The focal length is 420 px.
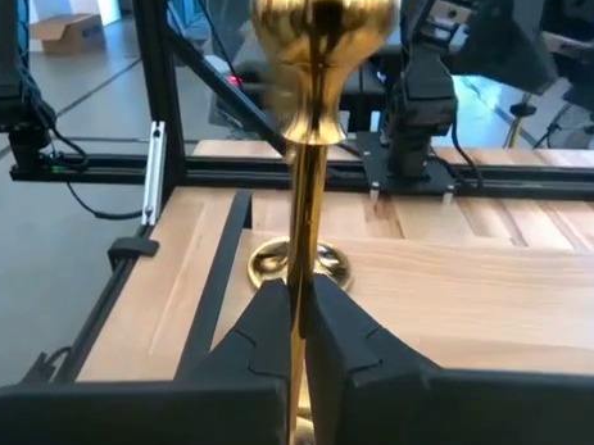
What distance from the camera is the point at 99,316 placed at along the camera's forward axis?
41.9cm

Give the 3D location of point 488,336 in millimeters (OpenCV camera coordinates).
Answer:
(103, 62, 235)

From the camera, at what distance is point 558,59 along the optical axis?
32.3cm

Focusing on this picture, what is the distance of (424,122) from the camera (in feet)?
1.957

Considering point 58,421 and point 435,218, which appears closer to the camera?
point 58,421

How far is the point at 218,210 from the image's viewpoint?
1.942 feet

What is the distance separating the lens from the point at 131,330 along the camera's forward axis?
1.330 feet

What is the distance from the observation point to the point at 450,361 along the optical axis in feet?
0.725

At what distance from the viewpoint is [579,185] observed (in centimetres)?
66.9

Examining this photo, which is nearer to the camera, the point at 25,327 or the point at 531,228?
the point at 531,228

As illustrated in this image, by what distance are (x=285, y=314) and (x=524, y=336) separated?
204 millimetres

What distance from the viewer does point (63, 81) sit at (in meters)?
3.431

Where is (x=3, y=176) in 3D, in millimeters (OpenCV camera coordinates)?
(-1671, -263, 2185)

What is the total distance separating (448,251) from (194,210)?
1.273 feet

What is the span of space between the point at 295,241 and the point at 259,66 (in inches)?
35.58

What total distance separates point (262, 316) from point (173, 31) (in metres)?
0.558

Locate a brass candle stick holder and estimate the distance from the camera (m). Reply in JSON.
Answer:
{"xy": [308, 144], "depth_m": 0.089}

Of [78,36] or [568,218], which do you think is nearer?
[568,218]
